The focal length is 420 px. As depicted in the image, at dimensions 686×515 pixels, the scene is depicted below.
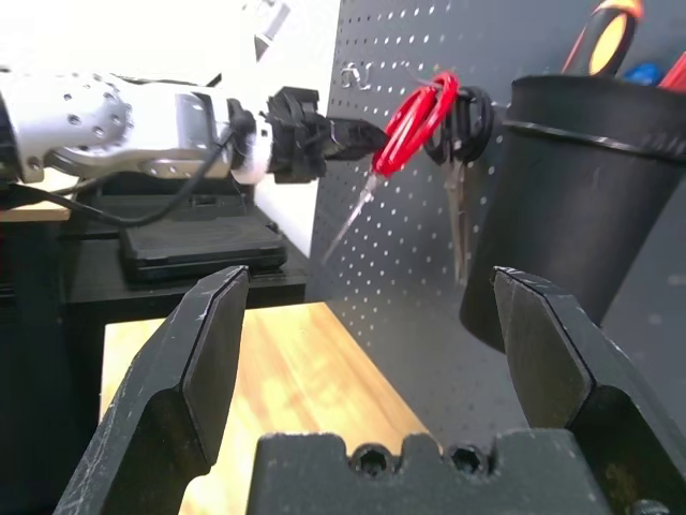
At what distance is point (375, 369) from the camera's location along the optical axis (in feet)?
1.585

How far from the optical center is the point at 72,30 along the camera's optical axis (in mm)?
1020

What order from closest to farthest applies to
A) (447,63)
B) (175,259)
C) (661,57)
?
(661,57) < (447,63) < (175,259)

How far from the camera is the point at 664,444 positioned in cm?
6.5

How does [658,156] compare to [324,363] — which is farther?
[324,363]

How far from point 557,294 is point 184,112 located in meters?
0.233

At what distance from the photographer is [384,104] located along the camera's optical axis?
0.463m

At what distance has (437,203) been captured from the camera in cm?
38.6

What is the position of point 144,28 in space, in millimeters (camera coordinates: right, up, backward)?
(-505, 586, -1081)

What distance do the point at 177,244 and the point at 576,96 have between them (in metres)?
0.823

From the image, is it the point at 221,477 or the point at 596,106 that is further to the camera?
the point at 221,477

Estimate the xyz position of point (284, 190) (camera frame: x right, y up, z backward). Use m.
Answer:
(-0.156, 0.185, -1.198)

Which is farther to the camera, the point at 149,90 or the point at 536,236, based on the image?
the point at 149,90

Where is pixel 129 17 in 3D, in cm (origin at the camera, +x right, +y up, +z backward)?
(-53.2, 60.1, -105.7)

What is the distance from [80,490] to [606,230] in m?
0.183

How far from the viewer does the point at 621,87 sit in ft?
0.492

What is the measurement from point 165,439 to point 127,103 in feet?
0.711

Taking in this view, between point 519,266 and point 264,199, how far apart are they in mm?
1245

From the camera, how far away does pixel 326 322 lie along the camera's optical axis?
22.35 inches

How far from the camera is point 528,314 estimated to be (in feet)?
0.335

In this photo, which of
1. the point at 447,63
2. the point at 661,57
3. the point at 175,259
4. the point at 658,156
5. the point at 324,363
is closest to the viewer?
the point at 658,156

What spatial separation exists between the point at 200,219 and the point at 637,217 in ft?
3.233

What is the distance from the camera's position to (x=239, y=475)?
0.334 m
